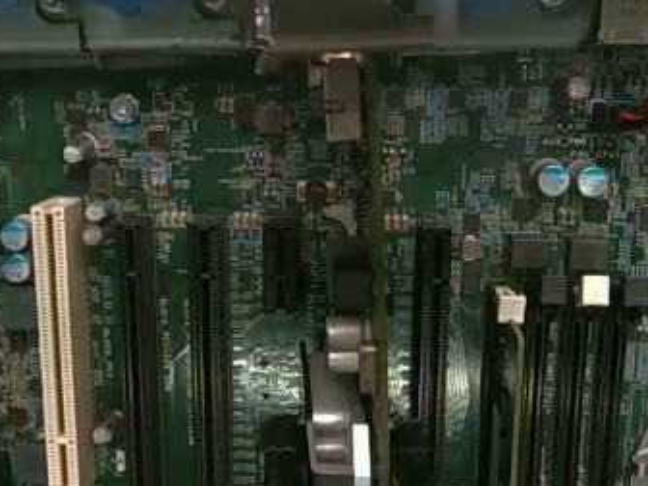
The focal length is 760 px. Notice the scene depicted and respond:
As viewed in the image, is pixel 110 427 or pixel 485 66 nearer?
pixel 485 66

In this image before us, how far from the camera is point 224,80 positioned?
200mm

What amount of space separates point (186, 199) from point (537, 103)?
0.319ft

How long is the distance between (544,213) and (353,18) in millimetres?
128

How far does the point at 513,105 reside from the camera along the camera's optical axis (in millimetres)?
198

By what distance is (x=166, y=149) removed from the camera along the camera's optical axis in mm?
205

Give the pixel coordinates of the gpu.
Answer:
(344, 463)

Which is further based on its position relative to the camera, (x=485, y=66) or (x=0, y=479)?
(x=0, y=479)

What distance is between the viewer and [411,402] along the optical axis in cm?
21.6

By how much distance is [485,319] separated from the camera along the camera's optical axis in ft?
0.693

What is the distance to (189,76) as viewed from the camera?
0.200 meters

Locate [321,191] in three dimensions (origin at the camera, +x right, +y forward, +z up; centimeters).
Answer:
(-0.1, 20.4, 1.4)

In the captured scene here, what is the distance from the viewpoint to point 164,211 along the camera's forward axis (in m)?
0.209

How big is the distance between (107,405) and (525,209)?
131mm

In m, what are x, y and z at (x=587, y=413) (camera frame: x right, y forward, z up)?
(0.073, 0.216, -0.047)

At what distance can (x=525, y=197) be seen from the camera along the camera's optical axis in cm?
20.3

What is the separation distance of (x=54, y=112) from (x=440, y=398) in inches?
5.21
